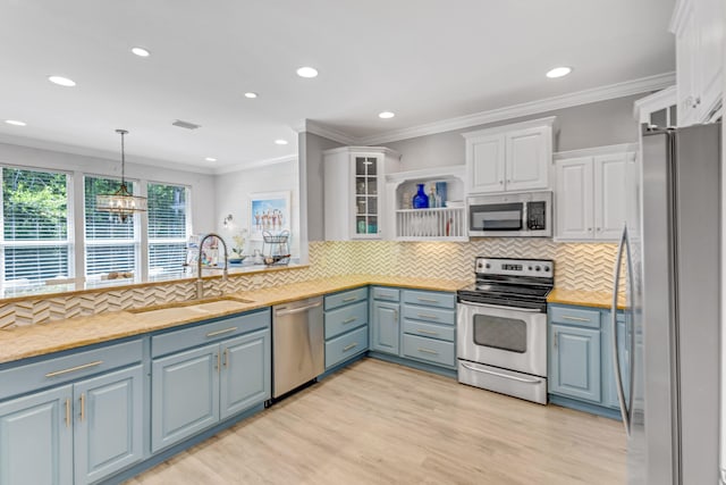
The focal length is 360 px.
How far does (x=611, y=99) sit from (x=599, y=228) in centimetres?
118

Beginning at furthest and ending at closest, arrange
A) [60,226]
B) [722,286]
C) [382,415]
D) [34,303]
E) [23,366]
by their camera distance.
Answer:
[60,226] → [382,415] → [34,303] → [23,366] → [722,286]

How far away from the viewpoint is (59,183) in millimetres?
5320

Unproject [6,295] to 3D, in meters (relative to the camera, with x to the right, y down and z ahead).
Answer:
(-2.11, 0.31, 2.12)

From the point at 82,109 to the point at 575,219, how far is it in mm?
4938

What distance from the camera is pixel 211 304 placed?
2.97 metres

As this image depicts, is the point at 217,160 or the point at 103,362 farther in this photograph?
the point at 217,160

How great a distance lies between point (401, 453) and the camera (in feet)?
7.75

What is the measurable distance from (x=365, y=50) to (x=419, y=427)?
274 cm

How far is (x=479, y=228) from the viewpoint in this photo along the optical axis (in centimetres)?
353

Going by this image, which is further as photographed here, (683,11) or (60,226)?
(60,226)

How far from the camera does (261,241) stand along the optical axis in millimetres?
6719

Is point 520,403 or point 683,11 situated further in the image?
point 520,403

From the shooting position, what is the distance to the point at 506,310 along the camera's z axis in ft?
10.3

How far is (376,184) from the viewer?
4227 mm

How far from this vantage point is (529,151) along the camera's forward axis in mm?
3234

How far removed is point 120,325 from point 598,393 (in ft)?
11.2

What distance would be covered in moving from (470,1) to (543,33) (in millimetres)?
647

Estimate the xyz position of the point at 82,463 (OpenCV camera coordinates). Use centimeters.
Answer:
(-147, 115, 188)

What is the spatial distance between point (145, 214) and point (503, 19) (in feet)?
20.7

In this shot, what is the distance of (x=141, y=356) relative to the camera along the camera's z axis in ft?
6.97

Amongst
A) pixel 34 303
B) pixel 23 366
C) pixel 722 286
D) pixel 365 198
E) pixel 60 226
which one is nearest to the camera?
pixel 722 286

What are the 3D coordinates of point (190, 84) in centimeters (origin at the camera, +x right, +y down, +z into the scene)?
(-148, -135, 308)
